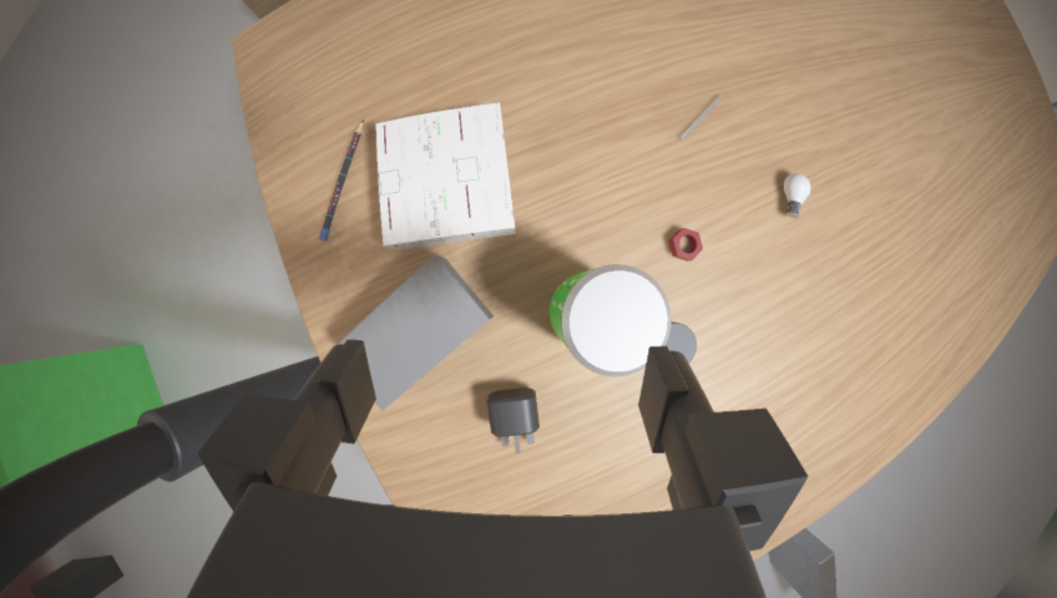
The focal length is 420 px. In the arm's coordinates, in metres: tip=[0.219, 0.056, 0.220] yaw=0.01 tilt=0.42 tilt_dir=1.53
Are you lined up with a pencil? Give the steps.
Pencil: pixel (340, 183)
Spot straight below the gripper: (515, 325)
Gap right in the image ≈ -0.162 m
Gap up in the image ≈ 0.125 m
Image right, in the arm's axes = (cos(yaw), sin(yaw)) = (cos(0.01), sin(0.01)) = (1.000, 0.010)
Image up, in the arm's axes = (-sin(yaw), cos(yaw)) = (-0.010, 1.000)
Move = gap right * image right + gap up * image up = -0.162 * (1.000, 0.010) + 0.125 * (-0.010, 1.000) = (-0.163, 0.123) m
Goal = tip + move = (0.219, 0.056) + (-0.163, 0.123) = (0.056, 0.179) m
Length of the move = sqrt((-0.163)^2 + 0.123^2) = 0.204 m
Lined up (within 0.02 m)? 0.204 >= 0.02, so no
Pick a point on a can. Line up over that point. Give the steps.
Can: pixel (611, 318)
Spot straight below the gripper: (515, 325)
Gap right in the image ≈ 0.056 m
Gap up in the image ≈ 0.014 m
Image right, in the arm's axes = (cos(yaw), sin(yaw)) = (cos(0.01), sin(0.01)) = (1.000, 0.010)
Image up, in the arm's axes = (-sin(yaw), cos(yaw)) = (-0.010, 1.000)
Move = gap right * image right + gap up * image up = 0.056 * (1.000, 0.010) + 0.014 * (-0.010, 1.000) = (0.056, 0.015) m
Goal = tip + move = (0.219, 0.056) + (0.056, 0.015) = (0.275, 0.071) m
Length of the move = sqrt(0.056^2 + 0.015^2) = 0.058 m
Lined up to begin with (within 0.02 m)? 0.058 >= 0.02, so no
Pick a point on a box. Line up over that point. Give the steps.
Box: pixel (418, 328)
Spot straight below the gripper: (515, 325)
Gap right in the image ≈ -0.074 m
Gap up in the image ≈ 0.000 m
Image right, in the arm's axes = (cos(yaw), sin(yaw)) = (cos(0.01), sin(0.01)) = (1.000, 0.010)
Image up, in the arm's axes = (-sin(yaw), cos(yaw)) = (-0.010, 1.000)
Move = gap right * image right + gap up * image up = -0.074 * (1.000, 0.010) + 0.000 * (-0.010, 1.000) = (-0.074, -0.001) m
Goal = tip + move = (0.219, 0.056) + (-0.074, -0.001) = (0.145, 0.055) m
Length of the move = sqrt((-0.074)^2 + (-0.001)^2) = 0.074 m
Lined up to begin with (within 0.02 m)? 0.074 >= 0.02, so no
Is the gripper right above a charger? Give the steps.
Charger: pixel (514, 415)
Spot straight below the gripper: (515, 325)
Gap right in the image ≈ 0.000 m
Gap up in the image ≈ -0.069 m
Image right, in the arm's axes = (cos(yaw), sin(yaw)) = (cos(0.01), sin(0.01)) = (1.000, 0.010)
Image up, in the arm's axes = (-sin(yaw), cos(yaw)) = (-0.010, 1.000)
Move = gap right * image right + gap up * image up = 0.000 * (1.000, 0.010) + (-0.069) * (-0.010, 1.000) = (0.001, -0.069) m
Goal = tip + move = (0.219, 0.056) + (0.001, -0.069) = (0.220, -0.013) m
Length of the move = sqrt(0.001^2 + (-0.069)^2) = 0.069 m
Lined up (within 0.02 m)? 0.069 >= 0.02, so no
